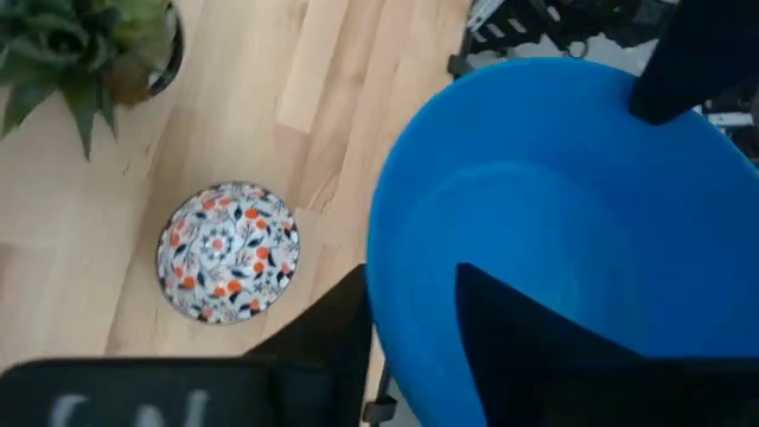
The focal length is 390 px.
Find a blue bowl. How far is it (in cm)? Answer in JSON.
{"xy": [594, 203], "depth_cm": 14.4}
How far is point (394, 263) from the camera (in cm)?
12.1
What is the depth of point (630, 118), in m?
0.12
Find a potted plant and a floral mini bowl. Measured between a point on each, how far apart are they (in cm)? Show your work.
Potted plant: pixel (93, 49), depth ≈ 21.3 cm
Floral mini bowl: pixel (230, 239), depth ≈ 36.7 cm
Offset across the image ≈ 11.6 cm
Depth offset = 36.7 - 21.3 = 15.4 cm
Total distance = √(offset across the image² + depth offset²) = √(11.6² + 15.4²) = 19.3 cm
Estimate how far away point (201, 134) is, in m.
0.35
